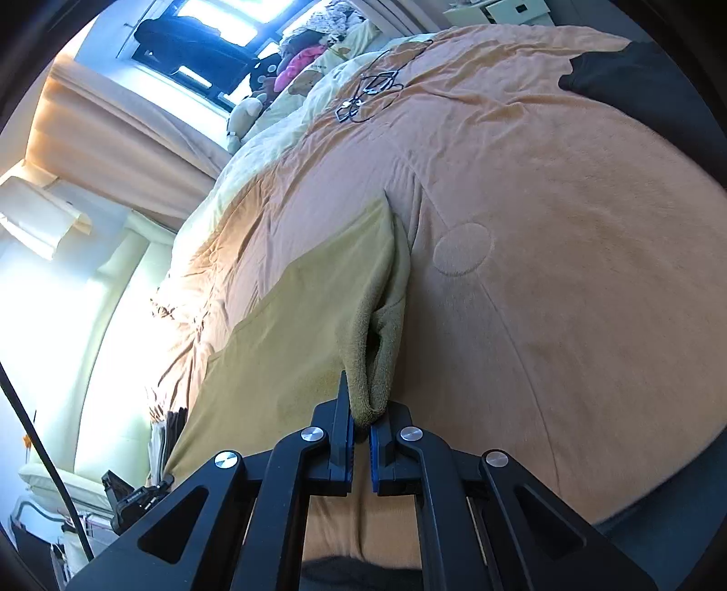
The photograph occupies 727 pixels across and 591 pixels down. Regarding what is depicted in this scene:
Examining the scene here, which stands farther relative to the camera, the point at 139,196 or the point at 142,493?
the point at 139,196

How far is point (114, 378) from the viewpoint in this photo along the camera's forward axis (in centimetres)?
94.0

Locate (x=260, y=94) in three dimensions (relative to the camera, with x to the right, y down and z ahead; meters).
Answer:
(-0.639, -1.393, 1.396)

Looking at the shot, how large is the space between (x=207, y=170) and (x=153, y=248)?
0.636 m

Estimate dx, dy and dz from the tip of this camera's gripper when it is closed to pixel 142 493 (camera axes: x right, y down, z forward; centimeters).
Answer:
(-34.4, 24.7, 16.5)

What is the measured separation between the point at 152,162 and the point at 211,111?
2.629ft

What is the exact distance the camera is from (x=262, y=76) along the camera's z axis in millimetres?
1541

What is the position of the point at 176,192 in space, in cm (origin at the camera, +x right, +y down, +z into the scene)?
(-118.7, -77.5, 149.8)

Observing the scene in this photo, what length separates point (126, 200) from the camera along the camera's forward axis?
4.634ft

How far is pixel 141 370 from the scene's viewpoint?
3.469ft

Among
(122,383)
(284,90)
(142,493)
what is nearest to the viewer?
(142,493)

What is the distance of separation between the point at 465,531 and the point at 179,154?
1.916 metres

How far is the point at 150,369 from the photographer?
1.089m

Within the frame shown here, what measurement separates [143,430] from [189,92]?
2555mm

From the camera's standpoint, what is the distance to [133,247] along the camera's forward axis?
1431 mm

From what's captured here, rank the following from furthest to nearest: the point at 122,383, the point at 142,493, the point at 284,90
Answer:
the point at 284,90
the point at 122,383
the point at 142,493

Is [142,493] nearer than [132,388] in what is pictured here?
Yes

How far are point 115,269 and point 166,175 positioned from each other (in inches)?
25.88

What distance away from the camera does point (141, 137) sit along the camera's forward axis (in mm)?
1115

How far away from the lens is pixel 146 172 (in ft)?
4.316

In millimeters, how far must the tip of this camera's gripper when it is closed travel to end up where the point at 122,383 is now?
1375

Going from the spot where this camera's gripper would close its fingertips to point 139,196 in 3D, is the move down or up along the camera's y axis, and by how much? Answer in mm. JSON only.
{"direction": "up", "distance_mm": 822}

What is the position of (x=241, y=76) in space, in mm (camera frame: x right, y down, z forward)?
(-816, -1630, 1380)

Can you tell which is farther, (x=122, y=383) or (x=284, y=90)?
(x=284, y=90)

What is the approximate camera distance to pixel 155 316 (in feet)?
3.780

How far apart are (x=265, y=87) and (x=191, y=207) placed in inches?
38.34
